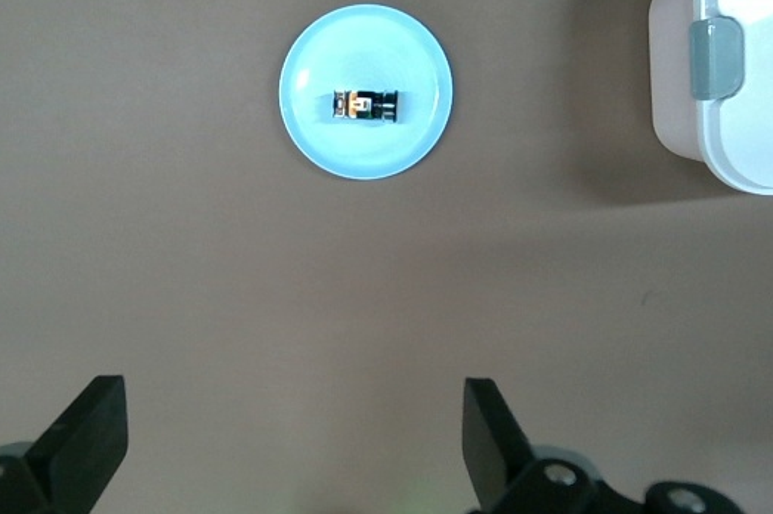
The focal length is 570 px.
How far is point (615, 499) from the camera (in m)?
0.106
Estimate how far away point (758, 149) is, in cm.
47.2
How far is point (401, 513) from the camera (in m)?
0.706
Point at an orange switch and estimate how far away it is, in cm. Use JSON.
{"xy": [367, 105], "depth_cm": 60.2}
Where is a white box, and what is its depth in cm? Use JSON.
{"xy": [754, 112], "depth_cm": 46.8}
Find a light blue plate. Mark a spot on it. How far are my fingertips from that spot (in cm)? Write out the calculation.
Where the fingertips would meet: pixel (295, 409), depth ≈ 16.4 cm
Light blue plate: pixel (327, 53), depth ≈ 62.2 cm
Ahead = object depth - fingertip depth = 62.2 - 16.4 = 45.8 cm
Right of the fingertips ≈ 0.6 cm
Down from the fingertips ≈ -21.3 cm
Straight-line distance = √(ahead² + right² + down²) = √(45.8² + 0.6² + (-21.3)²) = 50.5 cm
